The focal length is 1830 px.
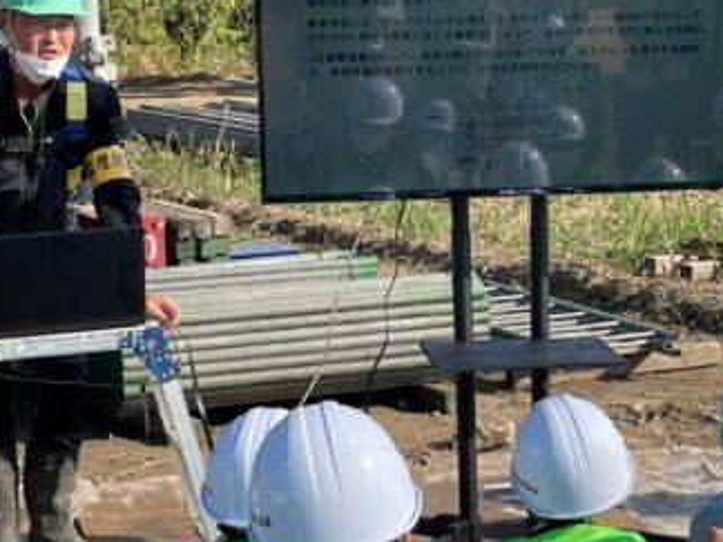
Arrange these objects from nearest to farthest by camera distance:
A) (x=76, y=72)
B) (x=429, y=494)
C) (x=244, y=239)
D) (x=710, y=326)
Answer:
(x=76, y=72) → (x=429, y=494) → (x=710, y=326) → (x=244, y=239)

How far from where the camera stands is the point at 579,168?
7.40 m

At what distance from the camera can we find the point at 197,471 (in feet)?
21.0

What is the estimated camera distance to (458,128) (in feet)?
23.9

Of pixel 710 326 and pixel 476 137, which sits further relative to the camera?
pixel 710 326

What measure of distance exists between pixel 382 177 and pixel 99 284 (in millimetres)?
1610

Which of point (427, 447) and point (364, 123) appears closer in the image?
point (364, 123)

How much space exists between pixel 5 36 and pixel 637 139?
99.9 inches

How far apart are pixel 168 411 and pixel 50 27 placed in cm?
142

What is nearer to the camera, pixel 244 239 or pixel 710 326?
pixel 710 326

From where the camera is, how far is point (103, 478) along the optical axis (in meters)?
8.51

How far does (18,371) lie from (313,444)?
4255 mm

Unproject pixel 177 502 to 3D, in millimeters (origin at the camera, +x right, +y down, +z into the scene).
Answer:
(-817, 1031, 8141)

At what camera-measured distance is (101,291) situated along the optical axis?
6.06 metres

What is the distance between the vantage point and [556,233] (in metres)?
14.3

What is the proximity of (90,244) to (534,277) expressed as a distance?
223 centimetres

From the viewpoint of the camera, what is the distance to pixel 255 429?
175 inches

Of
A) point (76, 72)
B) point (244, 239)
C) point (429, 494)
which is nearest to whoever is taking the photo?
point (76, 72)

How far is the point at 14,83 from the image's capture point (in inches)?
262

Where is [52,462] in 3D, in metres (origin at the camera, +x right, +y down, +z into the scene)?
(-1.17, 0.73, 6.99)

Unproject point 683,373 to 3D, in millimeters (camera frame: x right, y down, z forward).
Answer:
(1841, 586, 10344)

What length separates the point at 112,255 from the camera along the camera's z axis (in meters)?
6.05

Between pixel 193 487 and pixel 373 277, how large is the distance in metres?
3.95
